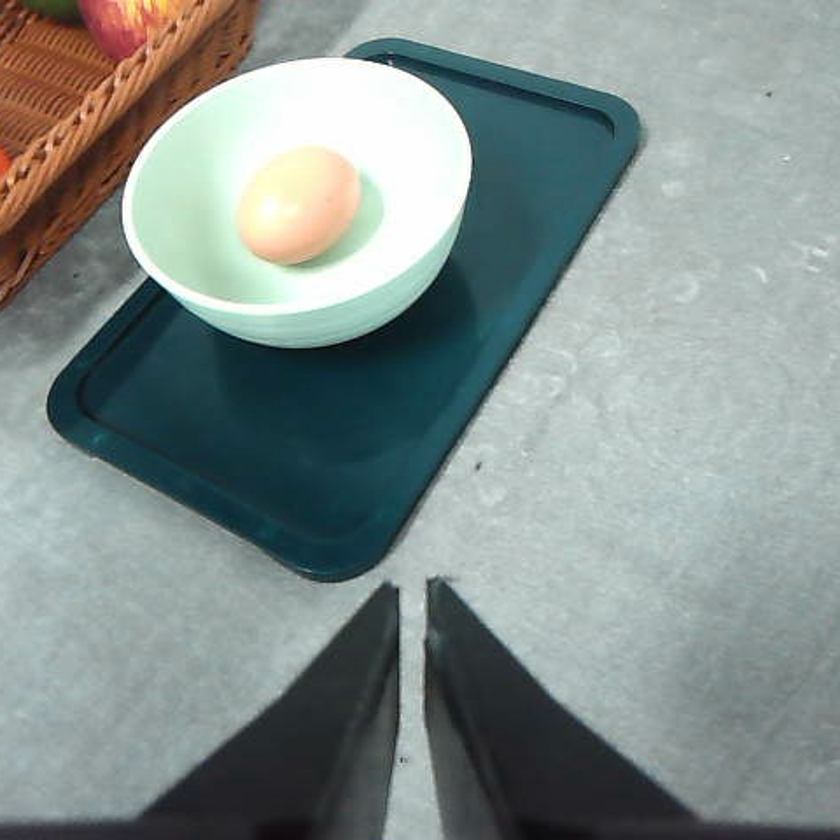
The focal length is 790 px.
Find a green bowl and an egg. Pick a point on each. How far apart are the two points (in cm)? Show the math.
Green bowl: pixel (370, 112), depth: about 33.0 cm
Egg: pixel (300, 202), depth: about 31.6 cm
Offset across the image: about 4.9 cm
Depth offset = 33.0 - 31.6 = 1.4 cm
Straight-line distance = sqrt(offset across the image^2 + depth offset^2) = sqrt(4.9^2 + 1.4^2) = 5.1 cm
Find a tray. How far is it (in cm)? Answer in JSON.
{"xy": [312, 450], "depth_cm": 30.9}
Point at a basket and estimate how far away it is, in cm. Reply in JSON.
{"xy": [58, 182], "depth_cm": 35.4}
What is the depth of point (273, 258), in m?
0.324
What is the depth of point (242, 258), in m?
0.332
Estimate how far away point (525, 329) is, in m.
0.328
